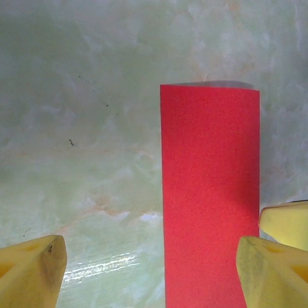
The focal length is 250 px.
How far should the hand move laterally to line up with the paper at (209, 192), in meters? A rough figure will do.
Answer: For the paper at (209, 192): 0.05 metres right.
how far till the fingertips are even with the paper at (209, 192)
Use meters. A rough figure will do.
Answer: It's 0.09 metres.
